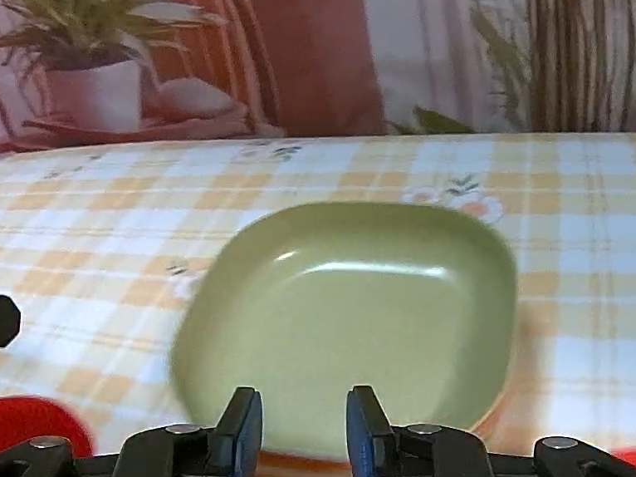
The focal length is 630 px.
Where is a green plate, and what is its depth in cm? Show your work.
Pixel: (398, 298)
Edge pixels: (182, 323), (512, 339)
Span in the image = sqrt((512 - 182)^2 + (339 - 323)^2) = 330 px
Real span ≈ 15.0 cm
Depth = focal length * real span / span in the image = 630 * 15.0 / 330 = 28.6 cm
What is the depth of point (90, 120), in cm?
71.7
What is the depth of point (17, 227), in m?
0.514
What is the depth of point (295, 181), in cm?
46.5
